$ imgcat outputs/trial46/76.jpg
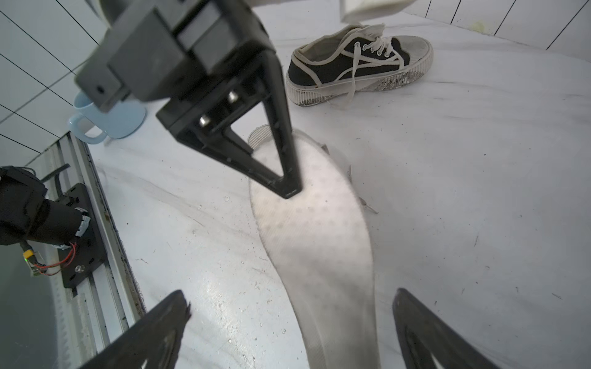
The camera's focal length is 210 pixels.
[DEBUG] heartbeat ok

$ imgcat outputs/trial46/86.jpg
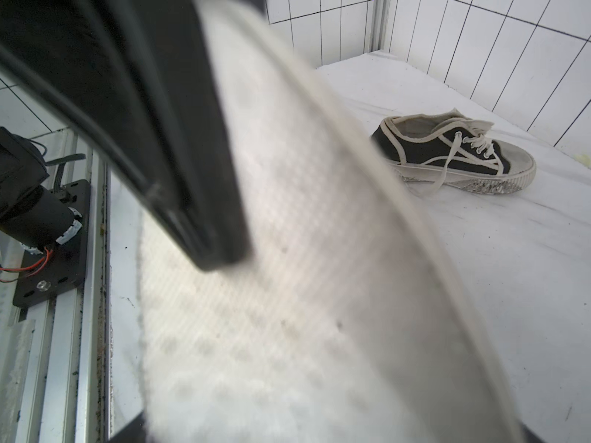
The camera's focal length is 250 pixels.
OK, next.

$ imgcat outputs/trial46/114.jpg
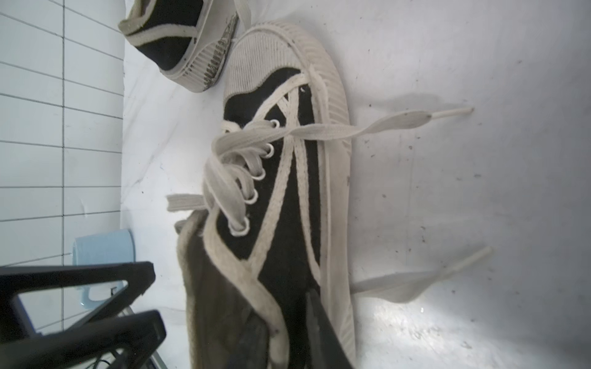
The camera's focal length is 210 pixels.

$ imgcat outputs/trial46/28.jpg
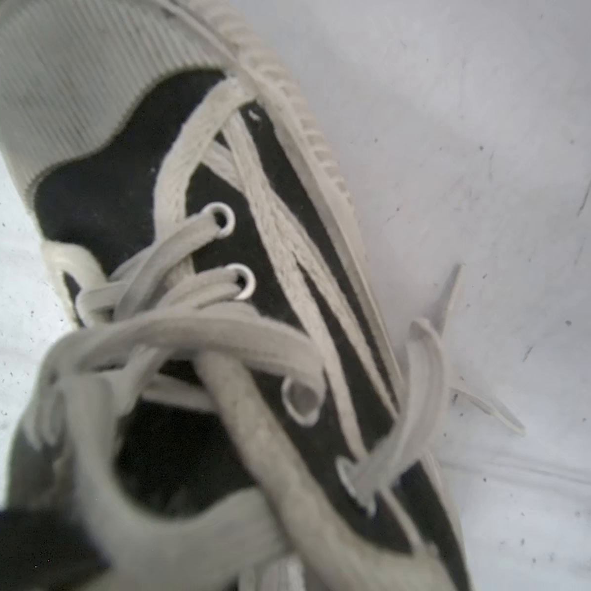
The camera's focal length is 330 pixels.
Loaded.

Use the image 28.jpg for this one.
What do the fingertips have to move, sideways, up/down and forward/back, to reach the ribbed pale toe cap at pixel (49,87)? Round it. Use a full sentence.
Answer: Using the gripper's own axes, the move from the fingertips to the ribbed pale toe cap at pixel (49,87) is 0.06 metres left, 0.09 metres up and 0.04 metres forward.
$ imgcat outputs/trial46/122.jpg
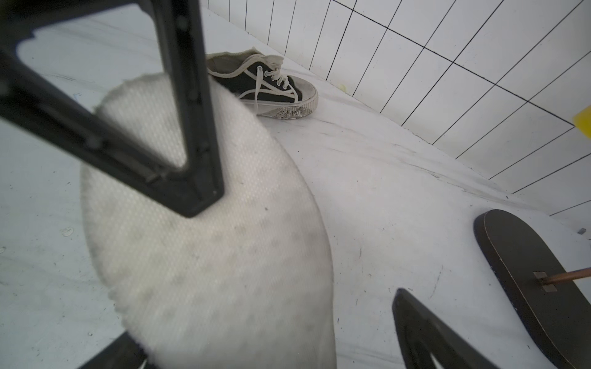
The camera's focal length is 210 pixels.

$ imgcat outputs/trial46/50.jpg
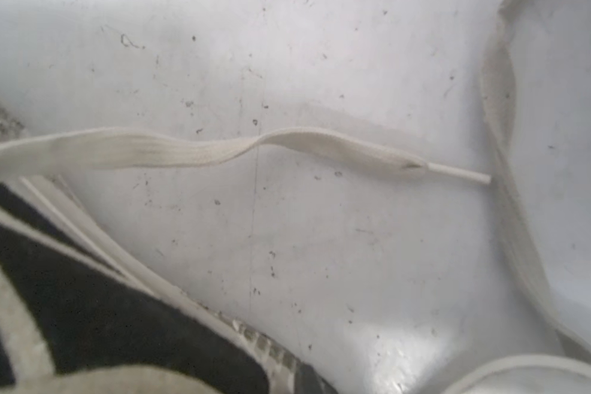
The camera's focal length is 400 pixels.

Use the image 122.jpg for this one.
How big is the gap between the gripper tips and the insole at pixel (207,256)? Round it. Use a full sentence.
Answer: From the end effector fingertips to the insole at pixel (207,256) it is 0.05 metres.
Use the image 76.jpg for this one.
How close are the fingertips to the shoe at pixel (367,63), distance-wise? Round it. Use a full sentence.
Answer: From the fingertips, the distance to the shoe at pixel (367,63) comes to 0.34 metres.
